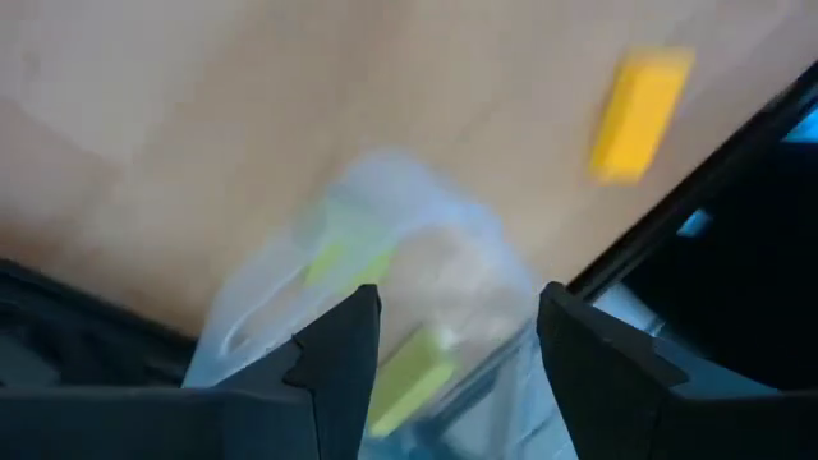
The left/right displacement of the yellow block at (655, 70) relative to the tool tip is 4.3 inches right.
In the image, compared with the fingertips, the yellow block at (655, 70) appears higher.
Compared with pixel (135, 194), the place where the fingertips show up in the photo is lower.
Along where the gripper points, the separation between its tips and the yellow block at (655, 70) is 4.8 inches.
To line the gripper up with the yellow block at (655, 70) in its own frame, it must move 2.5 inches up.
